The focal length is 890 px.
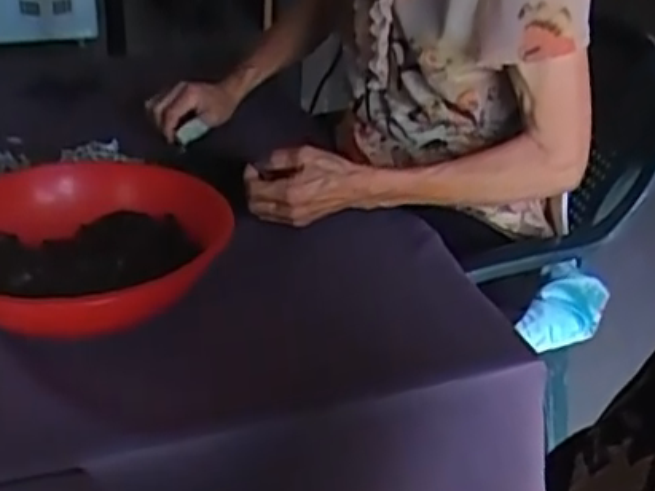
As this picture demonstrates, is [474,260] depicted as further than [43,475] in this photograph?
Yes

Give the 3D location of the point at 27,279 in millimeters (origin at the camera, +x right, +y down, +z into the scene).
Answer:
(-243, 28, 731)

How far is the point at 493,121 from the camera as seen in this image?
91.8cm

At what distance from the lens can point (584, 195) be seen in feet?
3.373

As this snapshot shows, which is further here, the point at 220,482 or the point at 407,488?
the point at 407,488

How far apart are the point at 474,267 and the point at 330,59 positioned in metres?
0.396

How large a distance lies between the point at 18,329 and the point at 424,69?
463 millimetres

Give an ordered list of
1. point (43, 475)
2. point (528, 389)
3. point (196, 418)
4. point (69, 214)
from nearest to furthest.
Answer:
point (43, 475)
point (196, 418)
point (528, 389)
point (69, 214)

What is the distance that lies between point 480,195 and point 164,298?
1.134 ft

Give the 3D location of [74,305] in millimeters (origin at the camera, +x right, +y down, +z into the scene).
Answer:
(-184, 43, 653)

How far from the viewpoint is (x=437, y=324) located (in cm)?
89.0

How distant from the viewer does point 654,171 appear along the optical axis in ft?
3.027

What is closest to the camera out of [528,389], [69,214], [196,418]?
[196,418]

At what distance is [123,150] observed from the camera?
1068mm

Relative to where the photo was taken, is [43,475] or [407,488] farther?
[407,488]

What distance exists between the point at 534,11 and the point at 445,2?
11.1 centimetres

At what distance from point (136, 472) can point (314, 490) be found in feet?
0.505

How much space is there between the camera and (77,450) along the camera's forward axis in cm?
61.7

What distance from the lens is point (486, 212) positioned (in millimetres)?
918

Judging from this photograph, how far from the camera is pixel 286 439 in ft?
2.202

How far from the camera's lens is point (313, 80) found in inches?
46.43

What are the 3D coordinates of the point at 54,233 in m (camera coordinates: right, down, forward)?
(-0.251, -0.011, 0.826)

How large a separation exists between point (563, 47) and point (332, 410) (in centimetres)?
41.2
